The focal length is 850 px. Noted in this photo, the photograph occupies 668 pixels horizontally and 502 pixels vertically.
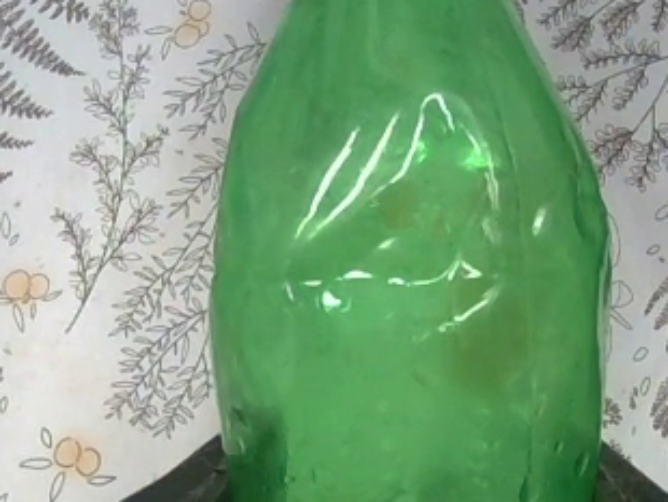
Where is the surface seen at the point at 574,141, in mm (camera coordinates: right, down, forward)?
(30, -14, 106)

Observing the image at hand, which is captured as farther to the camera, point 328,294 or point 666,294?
point 666,294

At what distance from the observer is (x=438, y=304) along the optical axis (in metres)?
0.095

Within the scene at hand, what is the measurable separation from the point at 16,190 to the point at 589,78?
20.2 cm

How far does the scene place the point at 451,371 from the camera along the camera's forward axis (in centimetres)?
9.5

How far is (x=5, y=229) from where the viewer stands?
30.9 cm

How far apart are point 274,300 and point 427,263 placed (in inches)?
0.72

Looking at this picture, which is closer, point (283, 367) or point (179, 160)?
point (283, 367)

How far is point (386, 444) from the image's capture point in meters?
0.097

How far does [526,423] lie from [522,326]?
0.039ft

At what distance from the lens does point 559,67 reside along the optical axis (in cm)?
28.8

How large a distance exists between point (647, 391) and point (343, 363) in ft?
0.624

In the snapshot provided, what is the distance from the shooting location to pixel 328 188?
98 millimetres

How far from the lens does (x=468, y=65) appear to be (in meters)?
0.101

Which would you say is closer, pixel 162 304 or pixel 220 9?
pixel 162 304

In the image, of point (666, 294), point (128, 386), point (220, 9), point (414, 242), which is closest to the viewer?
point (414, 242)

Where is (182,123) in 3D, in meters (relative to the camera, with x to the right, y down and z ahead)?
(-0.052, -0.043, 0.307)

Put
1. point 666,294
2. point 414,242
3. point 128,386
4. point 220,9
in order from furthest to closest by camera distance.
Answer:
1. point 220,9
2. point 128,386
3. point 666,294
4. point 414,242

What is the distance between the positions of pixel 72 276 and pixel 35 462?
0.208ft

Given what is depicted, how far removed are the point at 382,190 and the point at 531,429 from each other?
33 mm

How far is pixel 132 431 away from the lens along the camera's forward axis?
0.283 meters

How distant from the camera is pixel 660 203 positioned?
27.0cm

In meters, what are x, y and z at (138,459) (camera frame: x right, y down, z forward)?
(-0.064, 0.069, 0.281)
